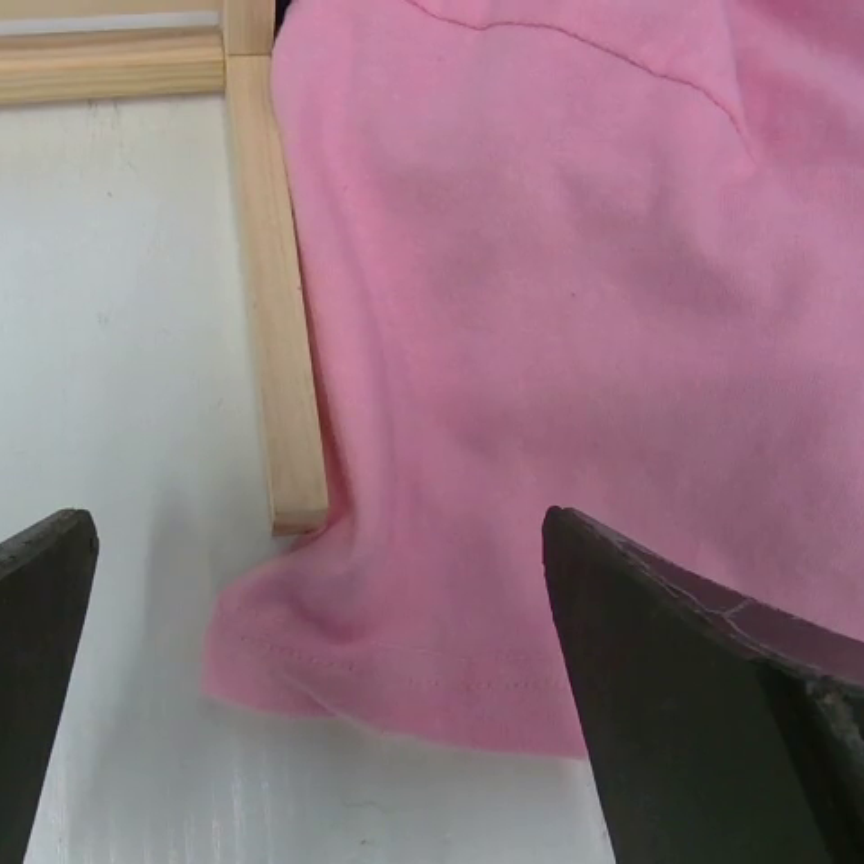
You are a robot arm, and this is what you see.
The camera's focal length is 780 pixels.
* **fingertip-to-pink cloth seen at <681, 324> lateral offset:** Right: 3.0 inches.
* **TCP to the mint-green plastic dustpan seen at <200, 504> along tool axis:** Not in frame.
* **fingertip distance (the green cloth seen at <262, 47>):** Not in this picture.
